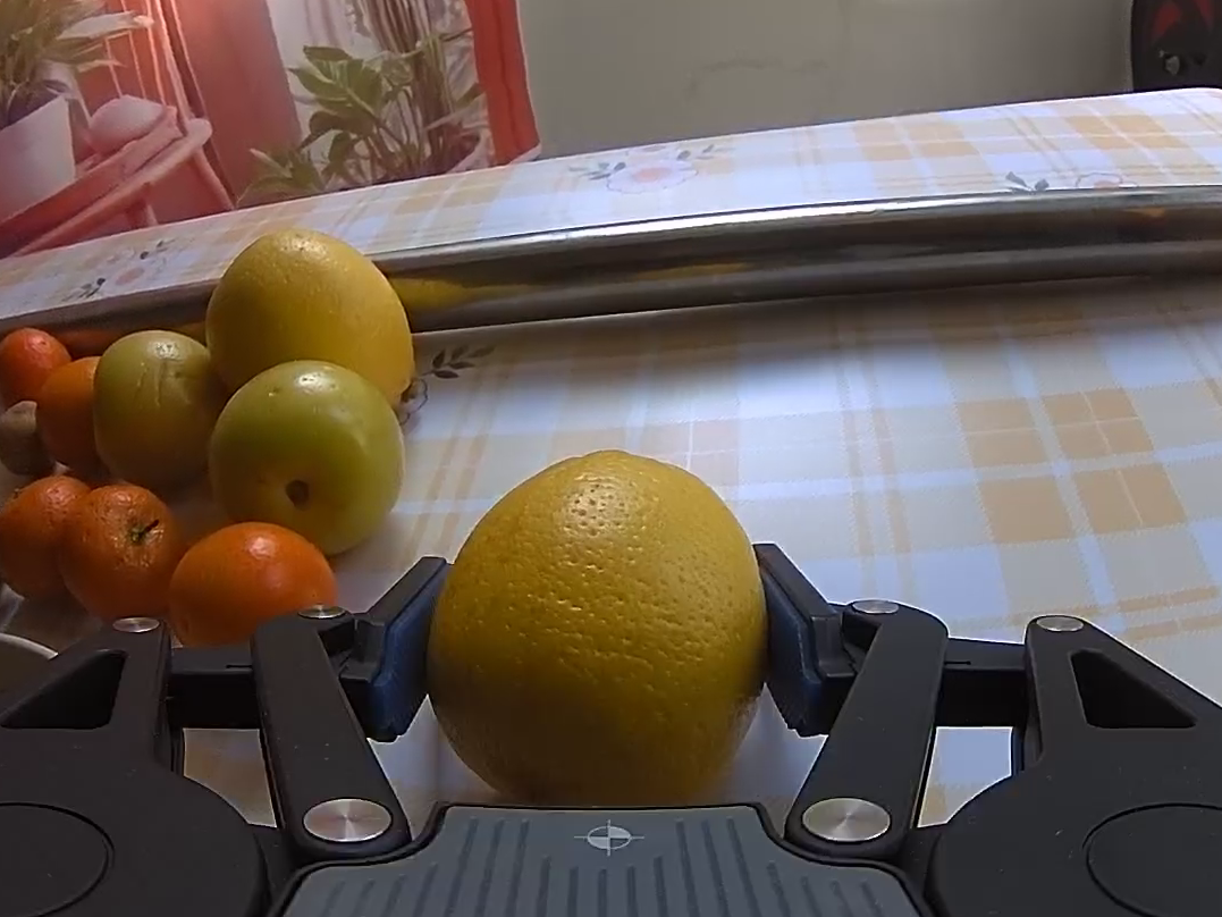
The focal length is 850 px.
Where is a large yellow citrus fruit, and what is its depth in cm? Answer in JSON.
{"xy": [596, 632], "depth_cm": 9.8}
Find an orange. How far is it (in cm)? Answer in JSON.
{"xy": [243, 575], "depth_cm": 15.6}
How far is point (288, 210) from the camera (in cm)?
41.2
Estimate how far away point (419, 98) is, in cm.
101.0
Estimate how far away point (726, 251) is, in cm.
23.9
